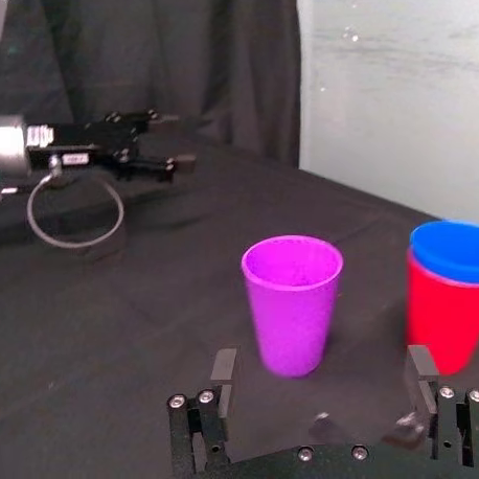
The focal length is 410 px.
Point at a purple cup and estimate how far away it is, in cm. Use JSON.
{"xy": [292, 300], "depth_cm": 24.1}
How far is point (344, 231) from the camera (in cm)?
47.5
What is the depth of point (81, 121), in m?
0.79
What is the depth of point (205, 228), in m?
0.48
